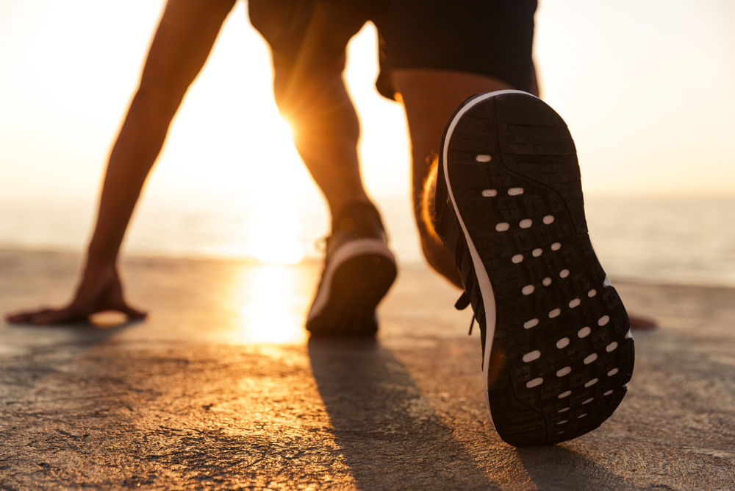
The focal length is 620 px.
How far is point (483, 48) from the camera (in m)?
0.576
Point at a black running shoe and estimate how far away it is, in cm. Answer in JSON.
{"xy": [530, 270], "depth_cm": 46.8}
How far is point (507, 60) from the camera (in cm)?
58.3
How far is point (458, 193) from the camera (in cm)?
47.0
